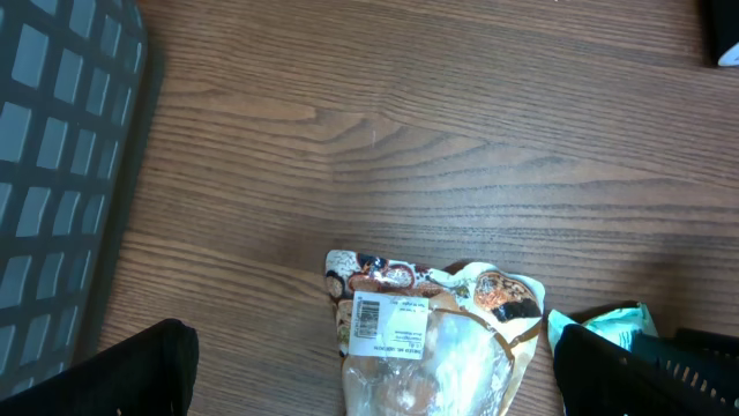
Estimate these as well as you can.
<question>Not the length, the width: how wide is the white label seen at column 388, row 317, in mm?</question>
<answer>48 mm</answer>
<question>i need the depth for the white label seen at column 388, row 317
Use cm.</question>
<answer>Somewhere near 24.0 cm.</answer>
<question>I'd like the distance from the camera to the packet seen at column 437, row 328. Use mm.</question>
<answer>Close to 250 mm.</answer>
